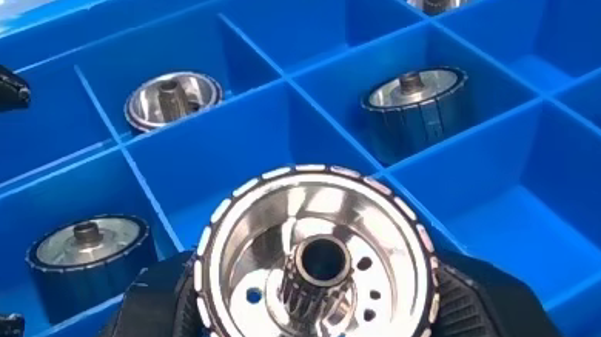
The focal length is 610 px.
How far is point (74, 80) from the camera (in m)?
0.20
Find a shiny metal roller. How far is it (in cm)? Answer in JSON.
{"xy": [313, 270], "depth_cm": 9.0}
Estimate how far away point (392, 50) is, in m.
0.19
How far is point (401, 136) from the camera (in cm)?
18.5
